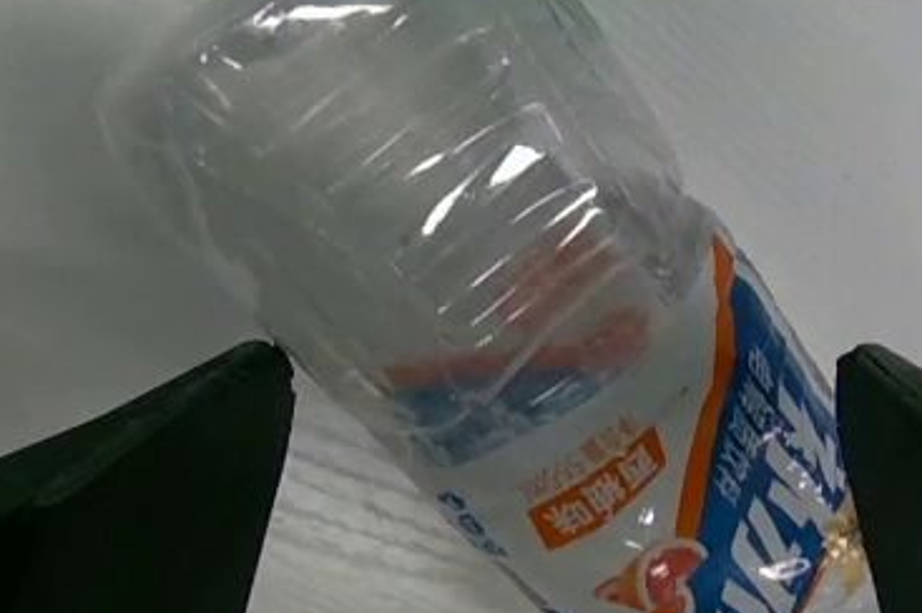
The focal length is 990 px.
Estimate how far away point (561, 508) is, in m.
0.145
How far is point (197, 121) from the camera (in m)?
0.163
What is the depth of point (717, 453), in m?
0.153
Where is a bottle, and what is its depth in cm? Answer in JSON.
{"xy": [398, 134], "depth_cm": 16.7}
